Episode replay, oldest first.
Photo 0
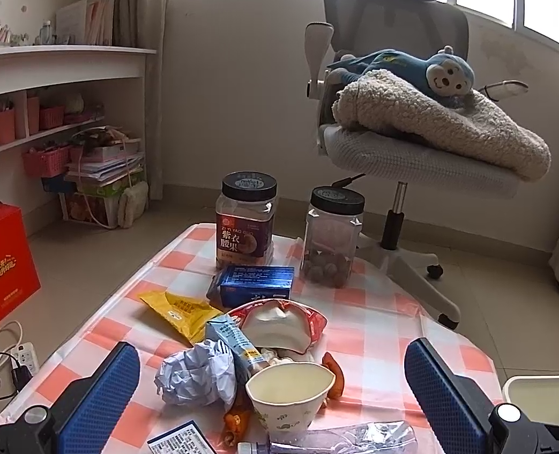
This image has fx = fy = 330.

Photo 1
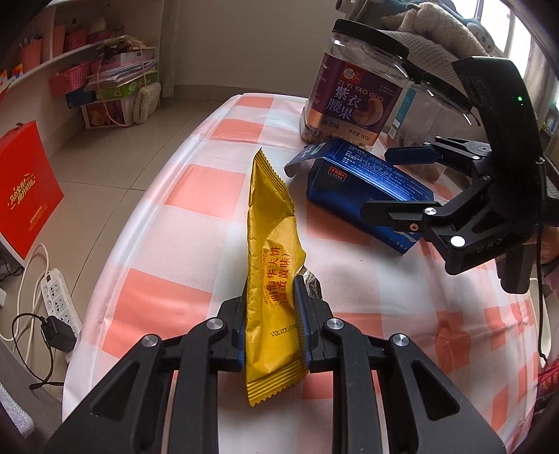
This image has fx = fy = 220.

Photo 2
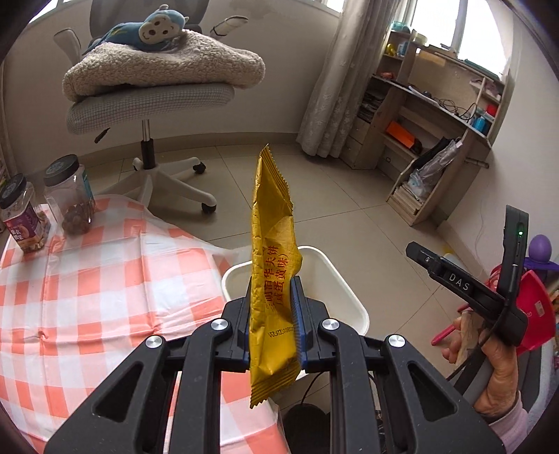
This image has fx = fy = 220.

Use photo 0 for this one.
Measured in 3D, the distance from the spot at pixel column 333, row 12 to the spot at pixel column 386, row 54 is 0.324 m.
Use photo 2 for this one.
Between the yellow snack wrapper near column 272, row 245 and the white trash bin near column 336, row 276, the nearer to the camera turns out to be the yellow snack wrapper.
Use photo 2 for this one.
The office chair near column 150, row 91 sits 0.350 m from the camera.
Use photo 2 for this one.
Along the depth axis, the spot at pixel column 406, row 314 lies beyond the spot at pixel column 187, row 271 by 0.328 m.
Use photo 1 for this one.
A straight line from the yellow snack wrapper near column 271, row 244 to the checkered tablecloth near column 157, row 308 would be 0.076 m long.
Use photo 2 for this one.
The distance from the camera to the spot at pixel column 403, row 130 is 1.171 m.
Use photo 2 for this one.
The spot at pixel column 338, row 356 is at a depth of 0.060 m.
